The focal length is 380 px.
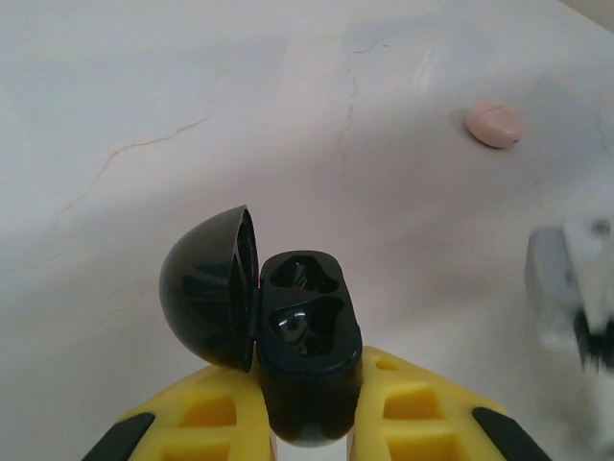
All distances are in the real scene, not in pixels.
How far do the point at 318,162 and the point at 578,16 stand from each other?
573mm

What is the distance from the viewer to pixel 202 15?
365 mm

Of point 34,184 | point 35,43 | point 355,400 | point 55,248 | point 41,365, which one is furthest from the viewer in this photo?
point 35,43

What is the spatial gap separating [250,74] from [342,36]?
13.0 centimetres

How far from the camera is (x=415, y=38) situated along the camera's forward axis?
42.3 centimetres

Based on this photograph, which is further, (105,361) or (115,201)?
(115,201)

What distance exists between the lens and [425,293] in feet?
0.74

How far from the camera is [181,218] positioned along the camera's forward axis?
0.23m

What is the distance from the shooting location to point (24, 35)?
29.8 centimetres

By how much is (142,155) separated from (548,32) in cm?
55.9

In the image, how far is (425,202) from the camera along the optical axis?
0.27 m

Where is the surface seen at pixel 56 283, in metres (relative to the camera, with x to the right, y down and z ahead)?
(-0.127, 0.028, 0.188)

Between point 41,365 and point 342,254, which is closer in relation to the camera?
point 41,365

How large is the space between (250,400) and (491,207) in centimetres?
26.5

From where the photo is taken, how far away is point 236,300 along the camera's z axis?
7.0cm

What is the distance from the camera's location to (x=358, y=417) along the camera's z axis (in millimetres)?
62

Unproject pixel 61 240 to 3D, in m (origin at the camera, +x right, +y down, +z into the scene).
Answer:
(-0.133, 0.007, 0.202)

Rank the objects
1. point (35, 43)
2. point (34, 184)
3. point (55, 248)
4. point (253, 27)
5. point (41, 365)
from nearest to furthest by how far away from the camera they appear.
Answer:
point (41, 365), point (55, 248), point (34, 184), point (35, 43), point (253, 27)

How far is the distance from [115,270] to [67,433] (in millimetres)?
76

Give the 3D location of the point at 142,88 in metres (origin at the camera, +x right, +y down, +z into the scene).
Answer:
(-0.126, -0.107, 0.286)

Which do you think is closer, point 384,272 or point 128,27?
point 384,272

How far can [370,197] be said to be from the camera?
264 millimetres

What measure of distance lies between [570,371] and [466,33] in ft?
1.34
